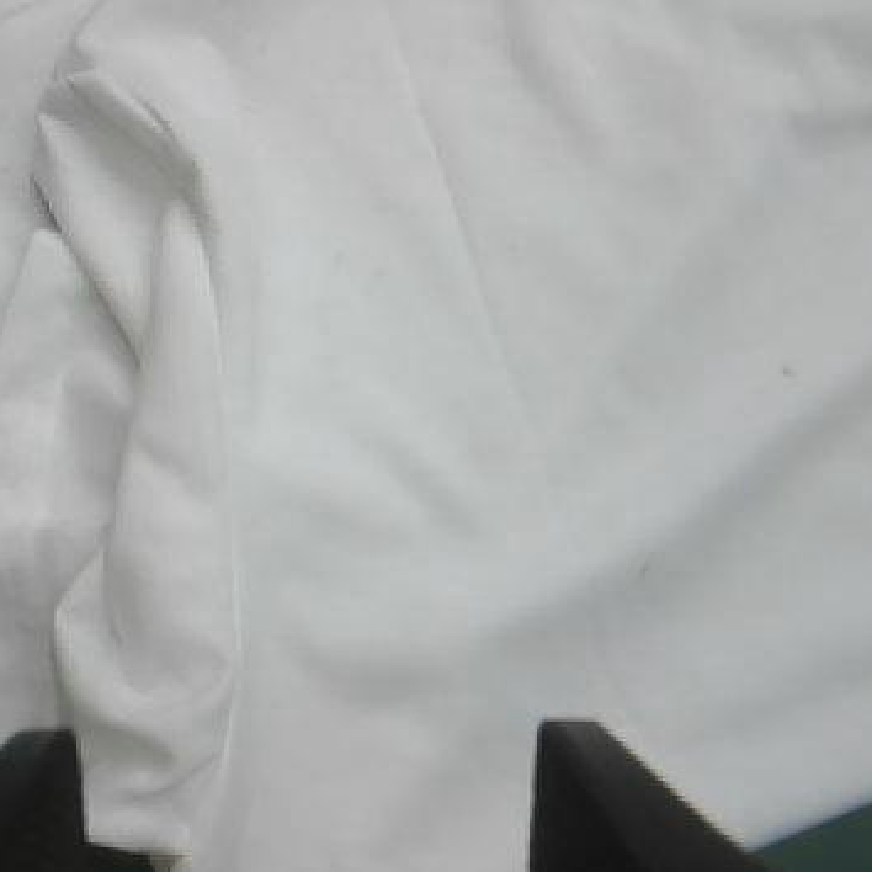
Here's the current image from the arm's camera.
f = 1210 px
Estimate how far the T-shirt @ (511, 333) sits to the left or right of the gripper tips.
6.1 centimetres right
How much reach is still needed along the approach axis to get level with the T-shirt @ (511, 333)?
24.3 centimetres
